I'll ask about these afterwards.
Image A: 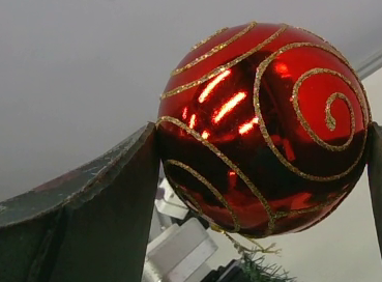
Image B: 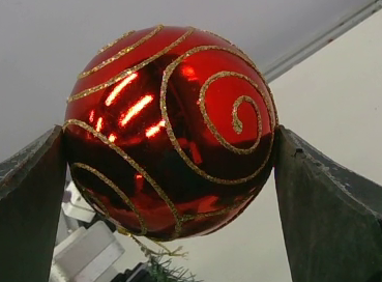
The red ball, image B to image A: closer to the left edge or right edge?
right edge

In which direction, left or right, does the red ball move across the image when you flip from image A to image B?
left

